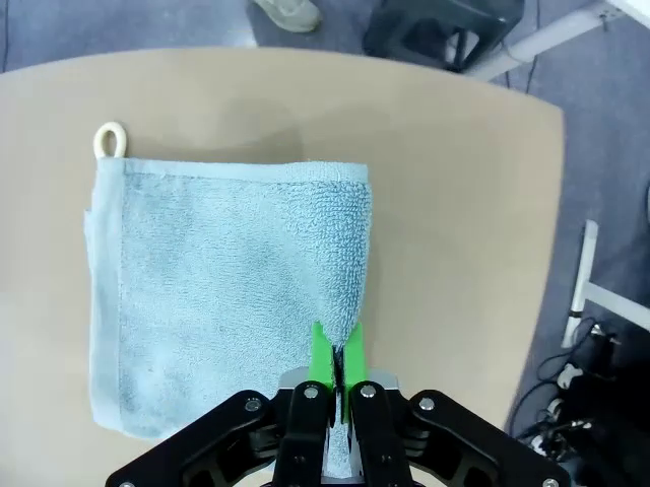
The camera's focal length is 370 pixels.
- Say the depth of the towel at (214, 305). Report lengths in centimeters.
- 17.8 cm
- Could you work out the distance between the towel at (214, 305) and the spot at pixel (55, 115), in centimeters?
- 17.0 cm
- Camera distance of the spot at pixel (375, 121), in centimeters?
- 19.8 cm
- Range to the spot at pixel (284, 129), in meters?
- 0.196 m
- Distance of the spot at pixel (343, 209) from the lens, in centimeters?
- 13.6 cm
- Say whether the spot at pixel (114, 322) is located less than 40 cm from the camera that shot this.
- Yes
